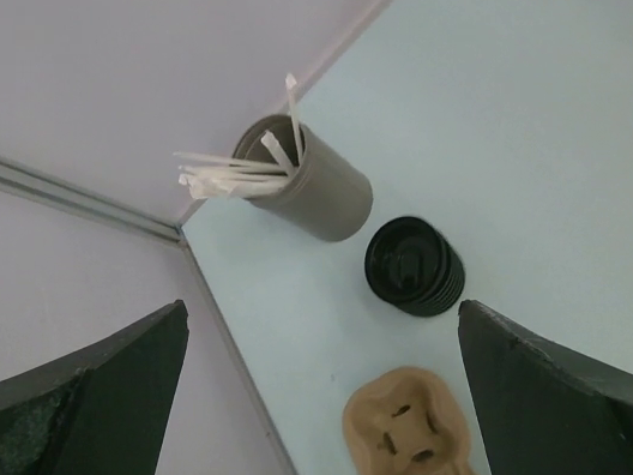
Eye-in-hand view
Is it the point at (320, 136) or the point at (101, 389) that's farther from the camera?
=> the point at (320, 136)
Is it the point at (190, 340) or the point at (589, 60) that's farther from the camera?
=> the point at (190, 340)
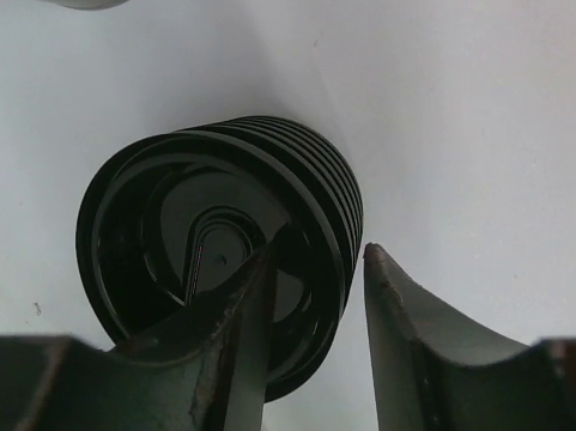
Is it the point at (274, 228) or the point at (419, 242) that's farther from the camera?
=> the point at (419, 242)
Is it the point at (94, 280) or the point at (108, 25) that's farther from the camera?
=> the point at (108, 25)
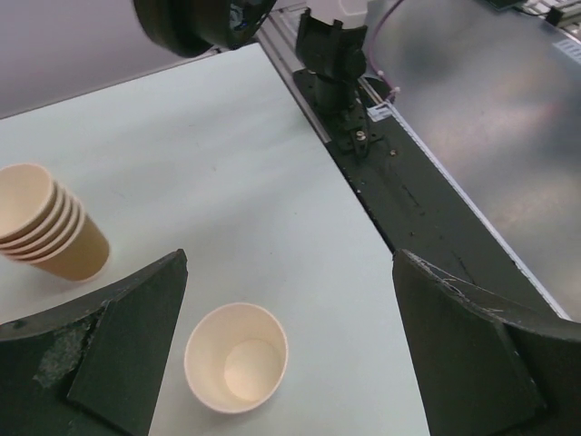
Is it the point at (90, 416) or the point at (287, 391) that's farther from the camera?
=> the point at (287, 391)
Is it the point at (4, 330) or the point at (58, 163) that's farther from the camera?
=> the point at (58, 163)
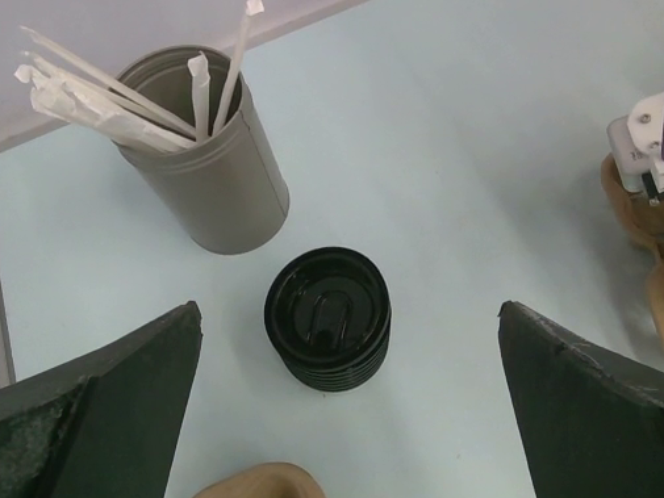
Is it the point at (552, 78) or the point at (475, 340) that's farther from the camera?
=> the point at (552, 78)
Is it the point at (640, 46) or the point at (530, 425) that's farther from the camera?
=> the point at (640, 46)
